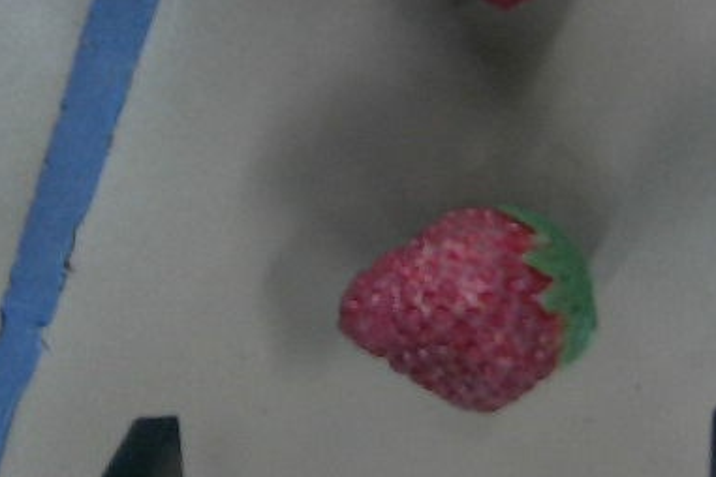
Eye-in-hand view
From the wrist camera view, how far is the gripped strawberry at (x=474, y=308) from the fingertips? About 4.5 cm straight-line.
